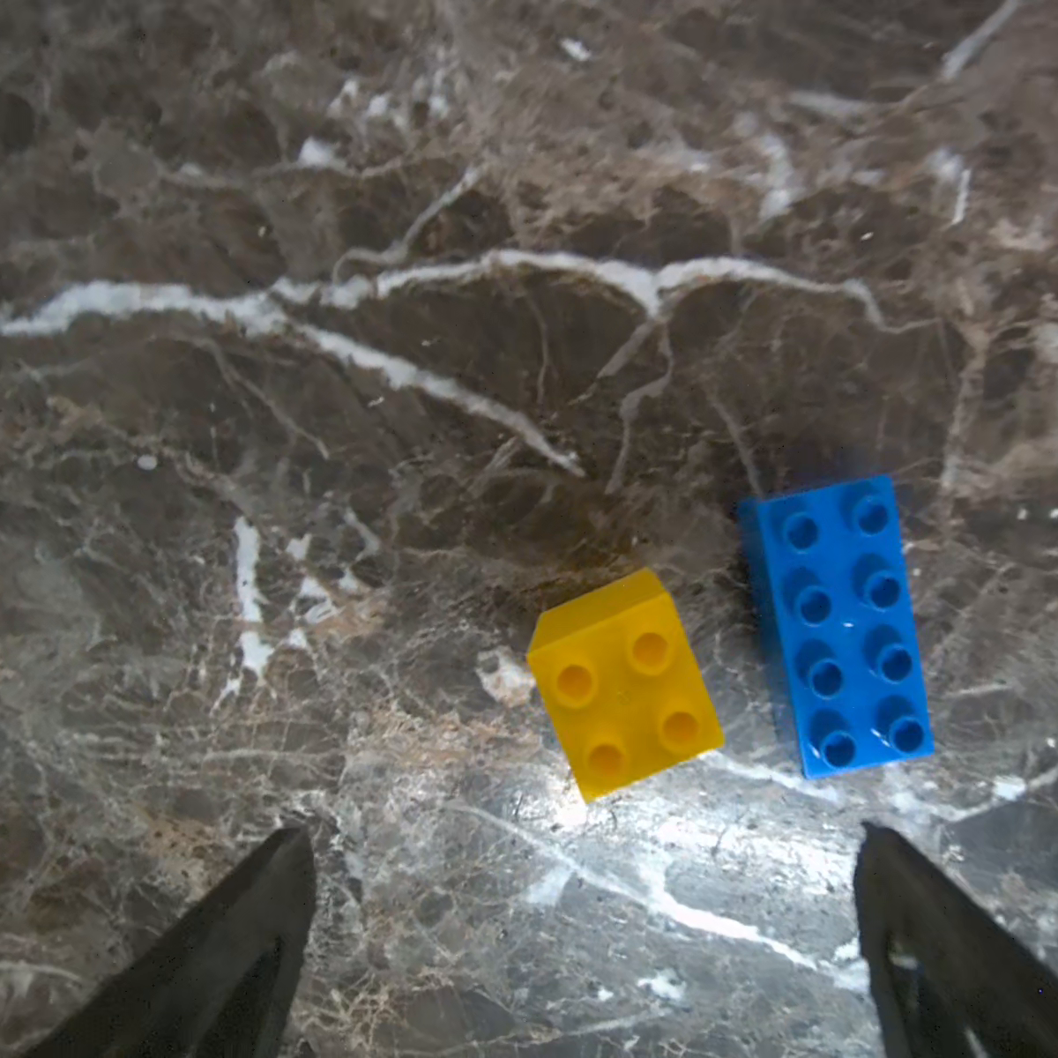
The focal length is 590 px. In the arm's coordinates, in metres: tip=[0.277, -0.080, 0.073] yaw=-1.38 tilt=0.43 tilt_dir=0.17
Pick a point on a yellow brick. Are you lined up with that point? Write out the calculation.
Yellow brick: pixel (624, 696)
Where the gripper would land: (582, 788)
Gap right in the picture ≈ 0.009 m
Gap up in the picture ≈ 0.019 m
Picture right, in the arm's axes = (cos(yaw), sin(yaw)) = (cos(-1.38), sin(-1.38)) = (0.190, -0.982)
Picture up, in the arm's axes = (-sin(yaw), cos(yaw)) = (0.982, 0.190)
Move = gap right × picture right + gap up × picture up = 0.009 × (0.190, -0.982) + 0.019 × (0.982, 0.190) = (0.020, -0.005) m
Target = tip + move = (0.277, -0.080) + (0.020, -0.005) = (0.297, -0.085) m
Distance to move = √(0.020² + (-0.005)²) = 0.021 m
Lined up (within 0.02 m)? 0.021 ≥ 0.02, so no
